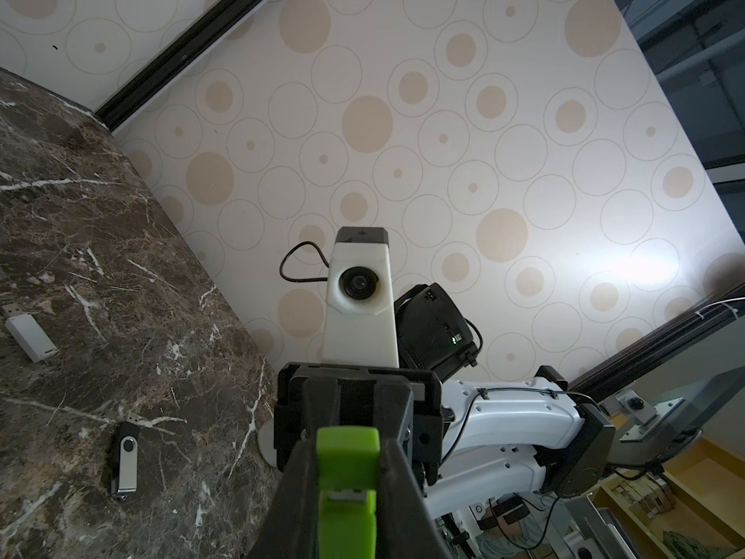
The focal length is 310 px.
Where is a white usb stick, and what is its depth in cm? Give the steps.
Location: (29, 336)
Edges: (6, 305), (46, 357)
Size in pixels = √((46 - 6)² + (357 - 305)²) = 66 px
Physical size ≈ 5.9 cm
Depth = focal length × physical size / size in pixels = 310 × 5.9 / 66 = 27.7 cm
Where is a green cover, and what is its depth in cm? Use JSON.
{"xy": [347, 448], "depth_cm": 8.5}
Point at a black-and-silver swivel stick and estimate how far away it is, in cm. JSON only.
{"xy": [126, 458], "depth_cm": 28.5}
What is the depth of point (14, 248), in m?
0.314
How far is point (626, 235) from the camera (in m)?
0.643
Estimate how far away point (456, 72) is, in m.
0.624
